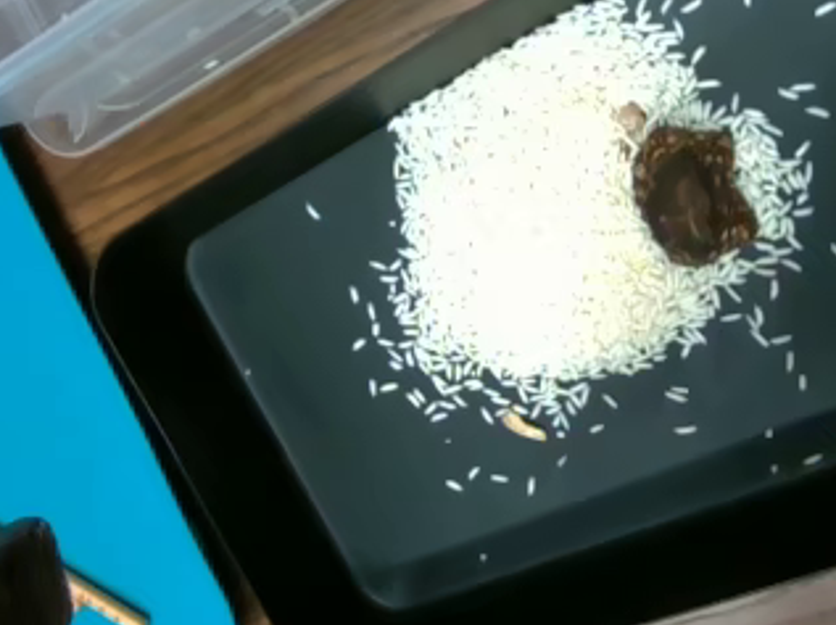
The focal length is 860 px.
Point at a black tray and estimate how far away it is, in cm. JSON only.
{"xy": [428, 584], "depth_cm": 33.1}
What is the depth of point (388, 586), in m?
0.336
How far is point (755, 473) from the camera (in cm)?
28.2
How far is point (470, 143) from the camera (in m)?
0.283
